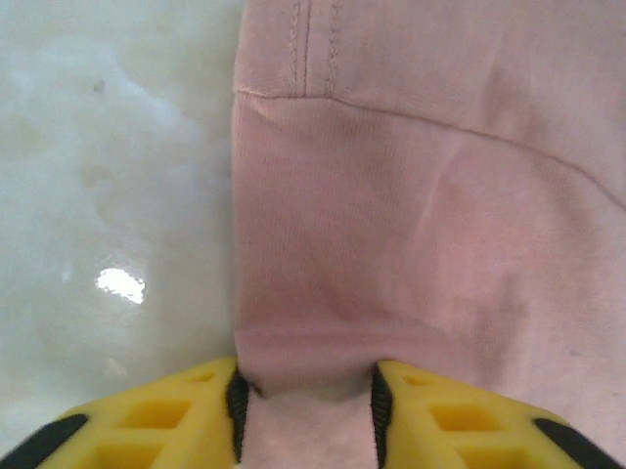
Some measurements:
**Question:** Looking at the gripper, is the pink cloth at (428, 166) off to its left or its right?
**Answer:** right

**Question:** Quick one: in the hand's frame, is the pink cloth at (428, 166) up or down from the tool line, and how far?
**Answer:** 1.9 in up

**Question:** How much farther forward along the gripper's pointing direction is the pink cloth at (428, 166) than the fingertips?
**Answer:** 0.7 in

